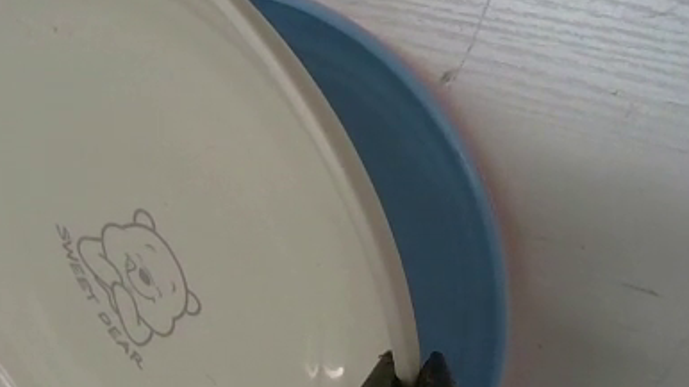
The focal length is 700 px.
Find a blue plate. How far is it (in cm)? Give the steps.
Position in the image: (422, 173)
Edge pixels: (322, 6), (502, 370)
Size in the image = sqrt((502 - 322)^2 + (370 - 6)^2) = 406 px
True size ≈ 12.5 cm
Depth = focal length * true size / size in the image = 700 * 12.5 / 406 = 21.6 cm
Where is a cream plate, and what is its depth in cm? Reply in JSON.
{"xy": [141, 282], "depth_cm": 18.0}
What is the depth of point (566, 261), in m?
0.237
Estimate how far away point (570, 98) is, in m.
0.225
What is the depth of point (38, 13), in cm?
15.8
